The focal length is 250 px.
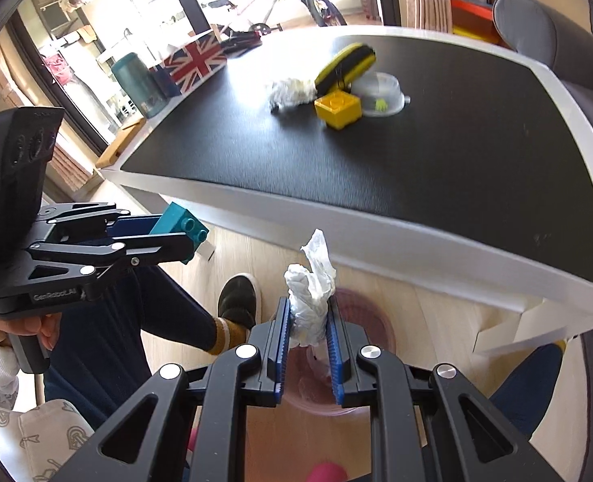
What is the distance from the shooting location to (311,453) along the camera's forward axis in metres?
0.419

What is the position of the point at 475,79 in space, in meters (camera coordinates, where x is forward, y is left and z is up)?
(0.219, -0.242, 0.224)

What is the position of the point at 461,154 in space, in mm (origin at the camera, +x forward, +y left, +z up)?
(168, -138, 74)

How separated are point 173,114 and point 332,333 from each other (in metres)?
0.459

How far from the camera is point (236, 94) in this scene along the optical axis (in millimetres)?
329

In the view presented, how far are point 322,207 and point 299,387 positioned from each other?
0.384m

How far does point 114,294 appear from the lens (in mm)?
254

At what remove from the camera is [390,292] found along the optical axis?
0.566 meters

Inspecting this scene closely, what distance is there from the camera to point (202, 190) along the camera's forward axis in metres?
0.246

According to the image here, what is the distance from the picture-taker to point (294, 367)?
1.593ft

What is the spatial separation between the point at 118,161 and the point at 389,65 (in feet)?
1.589

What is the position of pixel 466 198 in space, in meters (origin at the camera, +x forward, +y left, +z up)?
(0.148, -0.123, 0.032)

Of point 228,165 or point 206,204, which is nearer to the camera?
point 228,165

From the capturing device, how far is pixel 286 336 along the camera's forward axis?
0.304ft

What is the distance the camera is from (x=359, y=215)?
16.9cm

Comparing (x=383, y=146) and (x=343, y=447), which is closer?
(x=383, y=146)

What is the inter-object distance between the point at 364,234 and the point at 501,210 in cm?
11.0

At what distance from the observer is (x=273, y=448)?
444 millimetres

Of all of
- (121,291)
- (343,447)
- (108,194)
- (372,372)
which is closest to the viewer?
(372,372)

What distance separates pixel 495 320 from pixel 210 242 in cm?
86.7

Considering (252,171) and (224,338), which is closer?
(252,171)

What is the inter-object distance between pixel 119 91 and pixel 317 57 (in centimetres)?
283.7

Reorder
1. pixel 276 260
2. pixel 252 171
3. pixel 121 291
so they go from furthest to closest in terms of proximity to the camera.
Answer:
pixel 276 260
pixel 121 291
pixel 252 171
